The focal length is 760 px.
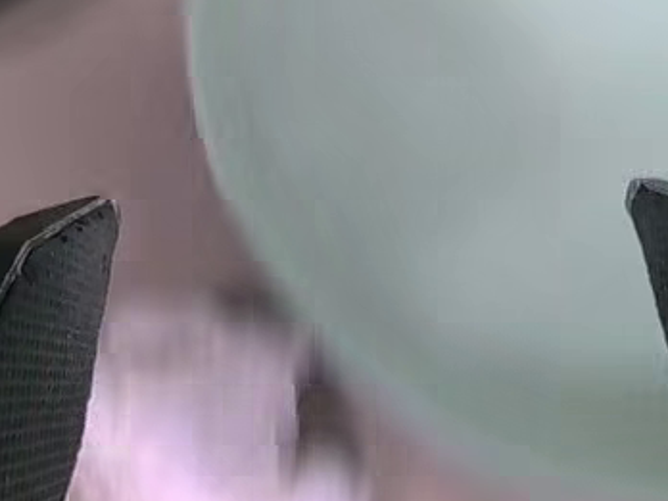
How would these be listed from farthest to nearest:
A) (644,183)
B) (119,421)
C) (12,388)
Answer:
(119,421) > (644,183) > (12,388)

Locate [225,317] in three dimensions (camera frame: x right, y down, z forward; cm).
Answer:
(-2.2, 1.3, 15.6)

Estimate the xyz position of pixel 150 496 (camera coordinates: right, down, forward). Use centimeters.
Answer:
(-3.4, 4.5, 14.4)

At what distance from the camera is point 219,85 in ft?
0.545

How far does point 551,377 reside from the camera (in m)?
0.157

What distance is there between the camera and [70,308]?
0.085 m

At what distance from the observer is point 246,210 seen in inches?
6.09

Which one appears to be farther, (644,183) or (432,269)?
(432,269)

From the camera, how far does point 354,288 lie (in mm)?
157

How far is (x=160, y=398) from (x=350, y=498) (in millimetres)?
41

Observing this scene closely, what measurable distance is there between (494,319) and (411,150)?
0.043 m

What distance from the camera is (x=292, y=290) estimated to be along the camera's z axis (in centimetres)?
14.8

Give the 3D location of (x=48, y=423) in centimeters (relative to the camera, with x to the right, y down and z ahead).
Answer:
(-2.9, 1.8, 7.8)

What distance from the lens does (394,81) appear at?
18.2 centimetres

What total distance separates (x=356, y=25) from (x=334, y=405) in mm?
92

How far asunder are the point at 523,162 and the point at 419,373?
2.34 inches

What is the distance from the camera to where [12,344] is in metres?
0.069

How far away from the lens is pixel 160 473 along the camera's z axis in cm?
14.5

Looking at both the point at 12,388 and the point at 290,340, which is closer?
the point at 12,388

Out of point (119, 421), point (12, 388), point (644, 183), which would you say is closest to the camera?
point (12, 388)

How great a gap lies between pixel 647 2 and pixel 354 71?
8.4cm

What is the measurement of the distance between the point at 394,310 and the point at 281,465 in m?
0.038
